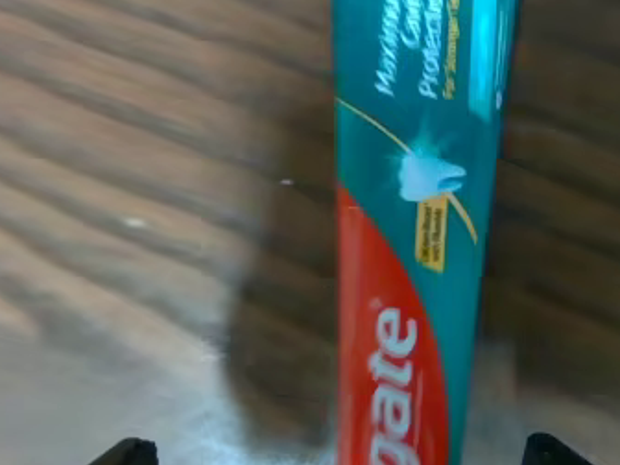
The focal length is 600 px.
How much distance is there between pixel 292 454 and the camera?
11.7 cm

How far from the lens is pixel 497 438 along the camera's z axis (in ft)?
0.36

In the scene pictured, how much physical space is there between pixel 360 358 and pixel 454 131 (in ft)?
0.12

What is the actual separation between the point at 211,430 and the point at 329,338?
1.24 inches

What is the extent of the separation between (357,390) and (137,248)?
0.05 metres

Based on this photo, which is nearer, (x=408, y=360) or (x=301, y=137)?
(x=408, y=360)

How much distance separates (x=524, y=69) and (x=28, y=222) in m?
0.10

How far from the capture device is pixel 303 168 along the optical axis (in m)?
0.11

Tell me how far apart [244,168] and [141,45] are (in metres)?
0.03

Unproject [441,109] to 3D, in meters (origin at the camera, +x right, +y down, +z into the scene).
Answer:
(0.020, -0.019, 0.092)

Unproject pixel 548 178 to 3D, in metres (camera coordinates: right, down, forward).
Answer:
(0.042, -0.009, 0.103)

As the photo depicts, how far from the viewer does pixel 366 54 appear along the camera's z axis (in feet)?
0.31

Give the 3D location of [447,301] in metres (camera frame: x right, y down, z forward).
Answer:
(0.021, 0.011, 0.091)

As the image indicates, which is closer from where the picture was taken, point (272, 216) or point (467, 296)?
point (467, 296)

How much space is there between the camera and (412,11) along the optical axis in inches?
3.72

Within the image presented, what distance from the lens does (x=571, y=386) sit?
10.5cm

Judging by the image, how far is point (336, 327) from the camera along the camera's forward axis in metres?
0.11

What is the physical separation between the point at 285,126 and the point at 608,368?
0.238 feet

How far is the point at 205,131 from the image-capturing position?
11.6 centimetres

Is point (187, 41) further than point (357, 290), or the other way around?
point (187, 41)

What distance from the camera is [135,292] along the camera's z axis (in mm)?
121
